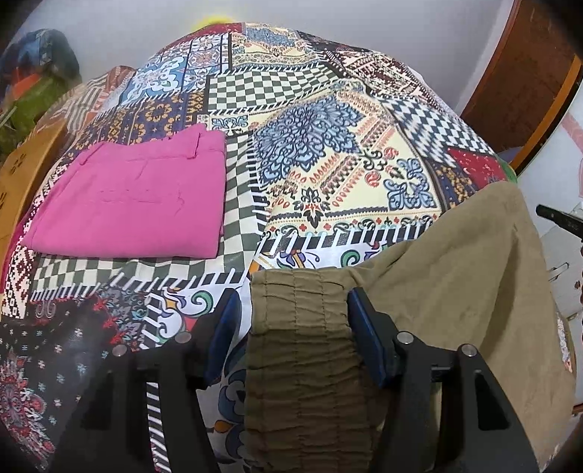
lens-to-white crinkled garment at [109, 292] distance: white crinkled garment not found
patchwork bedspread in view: yes
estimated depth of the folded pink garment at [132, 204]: 0.163 meters
